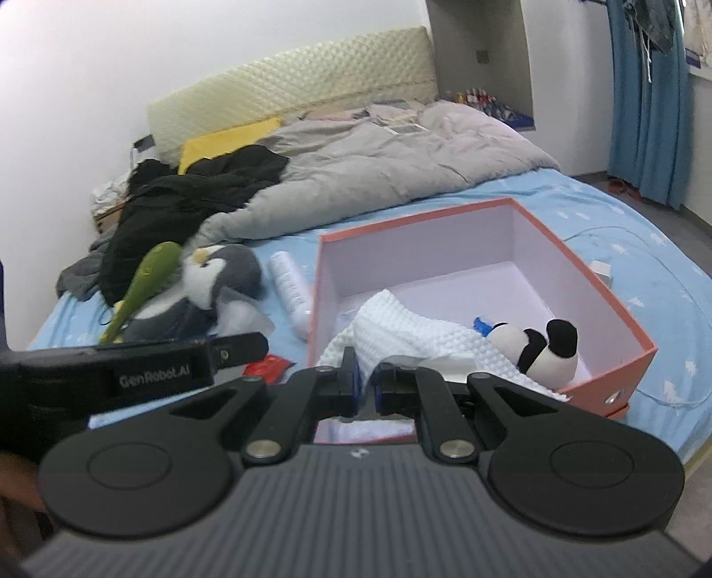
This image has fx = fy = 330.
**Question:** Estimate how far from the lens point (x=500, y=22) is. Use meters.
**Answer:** 1.37 metres

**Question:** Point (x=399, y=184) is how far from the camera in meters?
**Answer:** 0.72 metres

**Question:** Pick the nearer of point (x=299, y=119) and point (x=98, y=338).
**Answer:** point (x=98, y=338)

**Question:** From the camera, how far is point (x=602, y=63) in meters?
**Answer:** 1.31 metres

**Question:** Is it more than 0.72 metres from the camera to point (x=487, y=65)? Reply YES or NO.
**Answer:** YES

